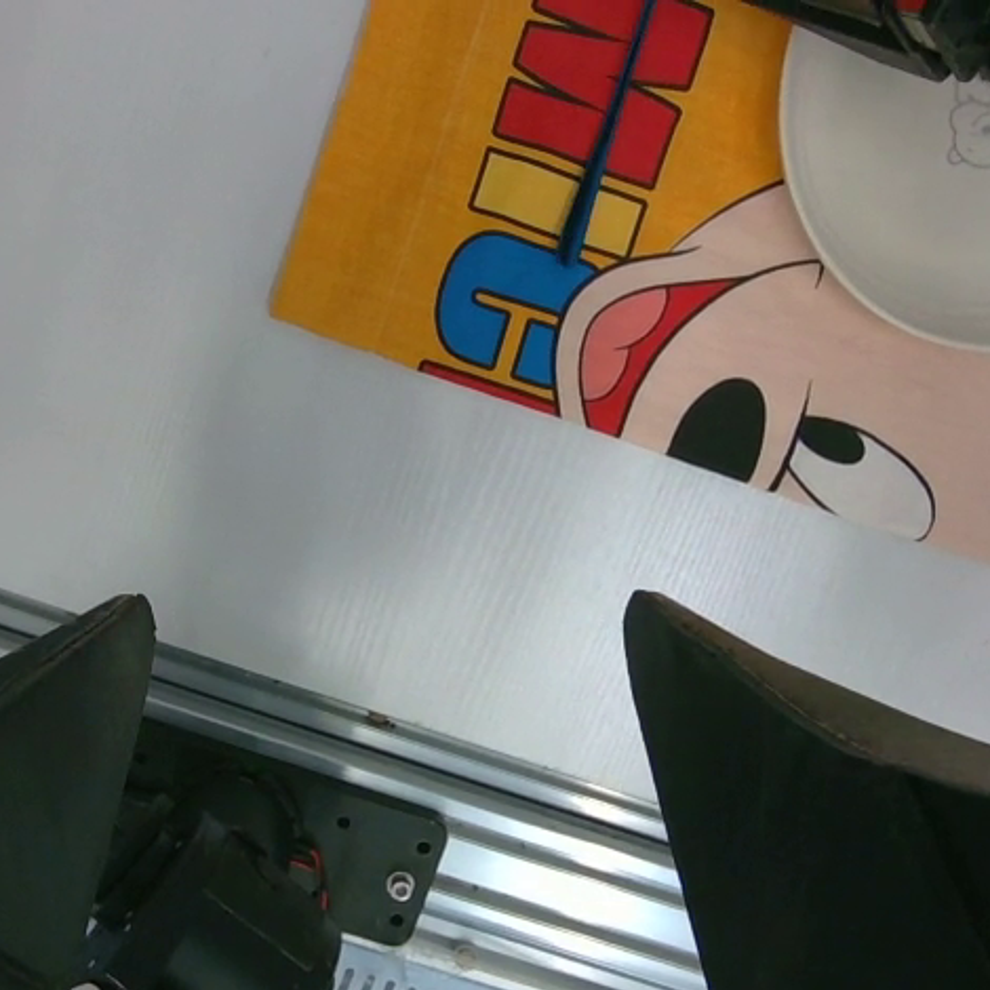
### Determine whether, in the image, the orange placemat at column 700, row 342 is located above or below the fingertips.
above

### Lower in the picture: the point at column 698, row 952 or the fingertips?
the point at column 698, row 952

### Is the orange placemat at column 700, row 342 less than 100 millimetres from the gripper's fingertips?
nope

